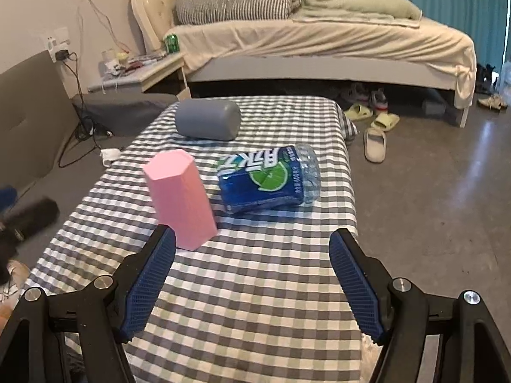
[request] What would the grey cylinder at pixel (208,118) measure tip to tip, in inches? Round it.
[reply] I'd guess 5 in.
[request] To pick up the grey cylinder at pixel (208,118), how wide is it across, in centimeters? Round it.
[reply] My estimate is 7 cm.
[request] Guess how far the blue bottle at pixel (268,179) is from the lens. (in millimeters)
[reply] 280 mm.
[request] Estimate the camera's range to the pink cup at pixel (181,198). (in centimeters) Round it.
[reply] It's 25 cm away.
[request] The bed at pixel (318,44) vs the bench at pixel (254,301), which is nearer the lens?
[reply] That's the bench.
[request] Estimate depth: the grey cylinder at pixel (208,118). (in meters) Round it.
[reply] Roughly 0.43 m.
